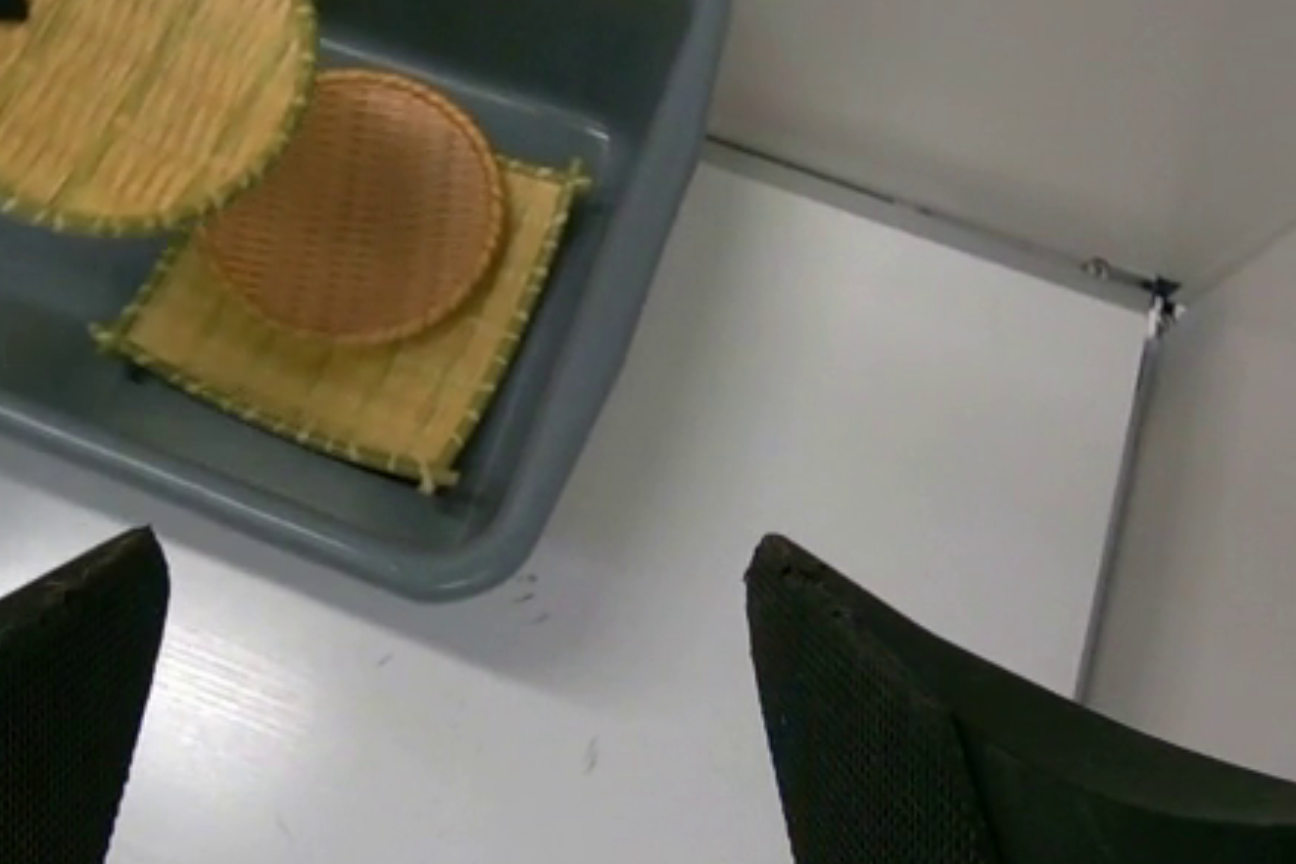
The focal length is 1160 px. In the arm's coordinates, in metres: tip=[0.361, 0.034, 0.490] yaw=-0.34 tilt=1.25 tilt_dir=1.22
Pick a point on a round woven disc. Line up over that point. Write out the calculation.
Round woven disc: pixel (151, 89)
Where the gripper would land: (459, 785)
Error right in the picture ≈ -0.141 m
Error up in the picture ≈ 0.277 m
Picture right, in the arm's axes = (cos(yaw), sin(yaw)) = (cos(-0.34), sin(-0.34)) = (0.943, -0.333)
Picture up, in the arm's axes = (-sin(yaw), cos(yaw)) = (0.333, 0.943)
Move = error right · picture right + error up · picture up = -0.141 · (0.943, -0.333) + 0.277 · (0.333, 0.943) = (-0.041, 0.308) m
Goal = tip + move = (0.361, 0.034) + (-0.041, 0.308) = (0.320, 0.342) m
Distance to move = √((-0.041)² + 0.308²) = 0.311 m
Lined up to begin with (within 0.02 m)? 0.311 ≥ 0.02, so no
